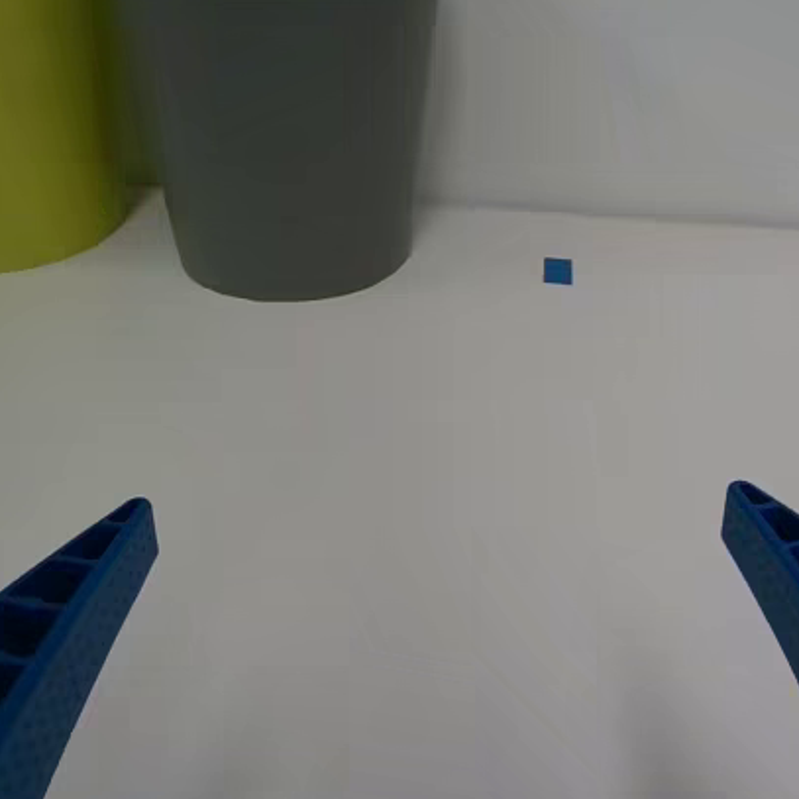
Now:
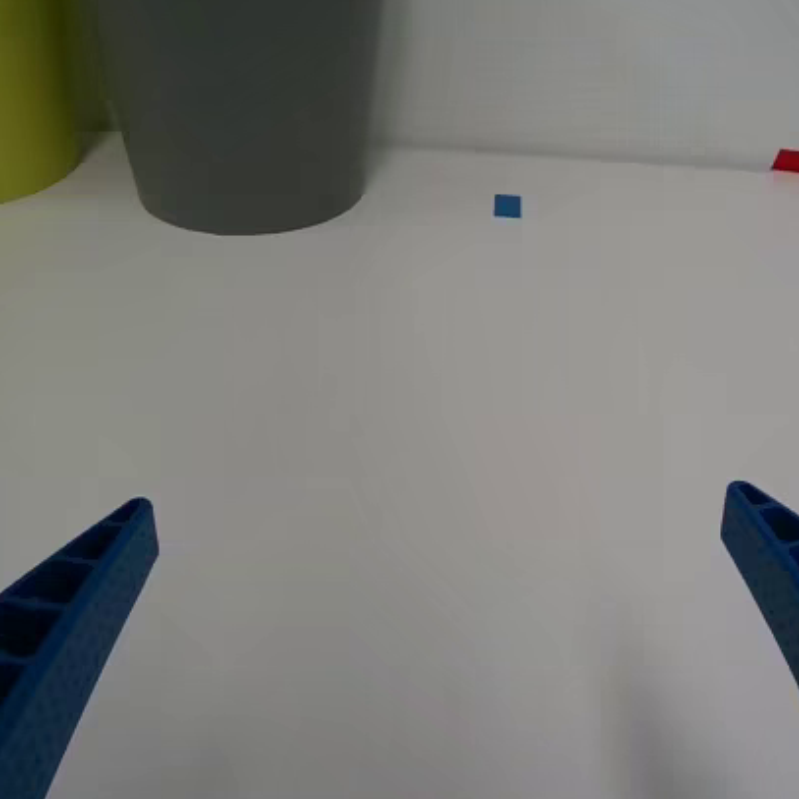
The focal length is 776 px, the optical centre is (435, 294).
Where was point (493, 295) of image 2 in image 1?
[543, 370]
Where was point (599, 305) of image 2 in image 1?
[657, 382]
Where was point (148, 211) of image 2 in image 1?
[189, 275]
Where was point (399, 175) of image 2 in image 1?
[445, 236]
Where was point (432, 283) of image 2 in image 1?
[479, 356]
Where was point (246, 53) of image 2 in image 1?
[289, 119]
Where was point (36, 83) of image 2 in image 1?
[81, 145]
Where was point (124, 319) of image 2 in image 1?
[158, 392]
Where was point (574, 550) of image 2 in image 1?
[633, 676]
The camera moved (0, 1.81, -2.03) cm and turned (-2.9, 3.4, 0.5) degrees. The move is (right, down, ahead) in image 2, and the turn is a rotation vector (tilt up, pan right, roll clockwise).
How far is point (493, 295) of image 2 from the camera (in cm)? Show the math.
In image 1: (543, 370)
Lens distortion: small
Corrected for the turn = (543, 370) rotated by (2.9, -3.4, -0.5) degrees = (497, 329)
Shift in y = 329 − 295 = 34 px
Pixels from centre = 329 − 294 = 35 px
Depth = (focal length × move down − pixels from centre × move ahead) / shift = (776 × 1.81 − 35 × (-2.03)) / 34 = (1404.56 − (-71.05)) / 34 = 1475.61 / 34 = 43.4 cm
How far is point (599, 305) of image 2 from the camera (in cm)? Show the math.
In image 1: (657, 382)
Lens distortion: small
Corrected for the turn = (657, 382) rotated by (2.9, -3.4, -0.5) degrees = (608, 340)
Shift in y = 340 − 305 = 35 px
Pixels from centre = 340 − 294 = 46 px
Depth = (focal length × move down − pixels from centre × move ahead) / shift = (776 × 1.81 − 46 × (-2.03)) / 35 = (1404.56 − (-93.38)) / 35 = 1497.94 / 35 = 42.8 cm
